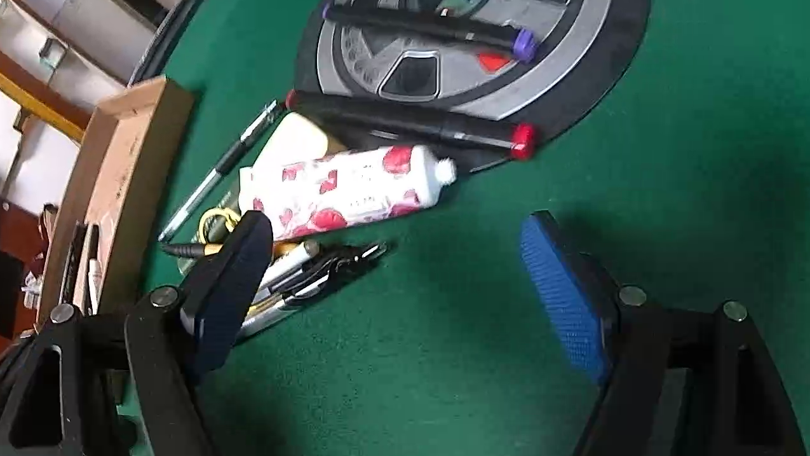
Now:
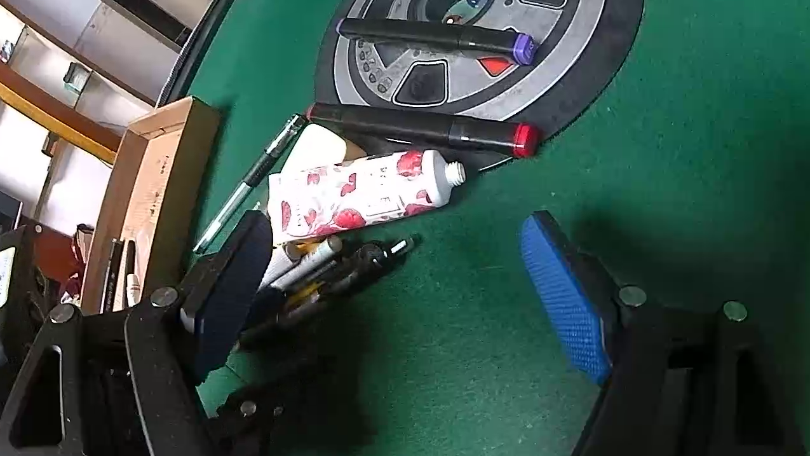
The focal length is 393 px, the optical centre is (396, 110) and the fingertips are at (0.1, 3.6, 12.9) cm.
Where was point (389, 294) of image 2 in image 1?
[364, 299]
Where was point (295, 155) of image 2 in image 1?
[271, 147]
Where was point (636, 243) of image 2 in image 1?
[633, 252]
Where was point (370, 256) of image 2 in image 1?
[341, 260]
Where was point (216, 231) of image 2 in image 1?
[183, 220]
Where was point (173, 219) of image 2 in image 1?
[139, 204]
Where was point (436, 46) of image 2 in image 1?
[430, 37]
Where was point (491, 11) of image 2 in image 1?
[489, 5]
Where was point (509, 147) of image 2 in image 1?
[506, 148]
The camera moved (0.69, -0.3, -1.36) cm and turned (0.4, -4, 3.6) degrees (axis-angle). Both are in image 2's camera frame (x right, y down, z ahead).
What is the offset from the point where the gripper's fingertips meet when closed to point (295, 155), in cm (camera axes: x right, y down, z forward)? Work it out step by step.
Match in image 1: (271, 147)
Lens distortion: small
With the camera's turn undone = (271, 147) rotated by (-0.4, 4, -3.6) degrees = (303, 156)
Parallax in x = 303 - 295 = 8 px, too small to triangulate
Estimated depth ≈ 22.0 cm
Right of the camera ≈ -5.8 cm
Down from the camera ≈ 2.6 cm
From the fingertips = (right, down, depth) - fingertips = (-5.8, 2.6, 22.0) - (0.1, 3.6, 12.9) = (-5.9, -1.0, 9.1) cm
Between the fingers? no
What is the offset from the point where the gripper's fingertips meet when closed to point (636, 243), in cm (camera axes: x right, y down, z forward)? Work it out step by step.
Match in image 1: (633, 252)
Lens distortion: too large to triangulate
Estimated depth ≈ 11.7 cm
Right of the camera ≈ 8.7 cm
Down from the camera ≈ 4.8 cm
From the fingertips = (right, down, depth) - fingertips = (8.7, 4.8, 11.7) - (0.1, 3.6, 12.9) = (8.6, 1.2, -1.2) cm
Between the fingers? no
